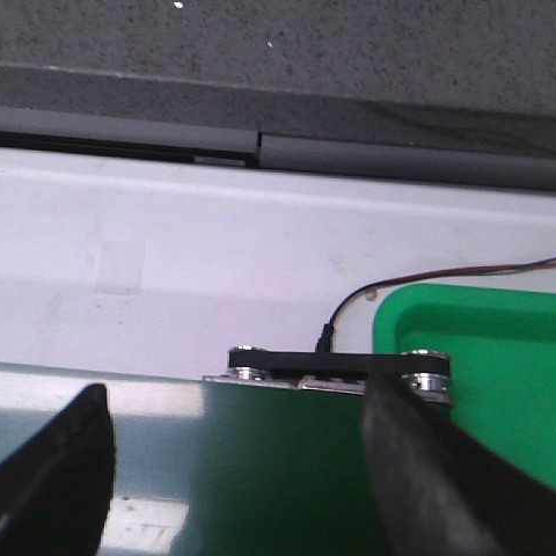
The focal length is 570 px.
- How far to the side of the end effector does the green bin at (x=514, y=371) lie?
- 0.173 m to the right.
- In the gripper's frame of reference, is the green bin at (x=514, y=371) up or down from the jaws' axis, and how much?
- 0.119 m down.
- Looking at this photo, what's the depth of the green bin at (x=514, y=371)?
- 0.362 m.
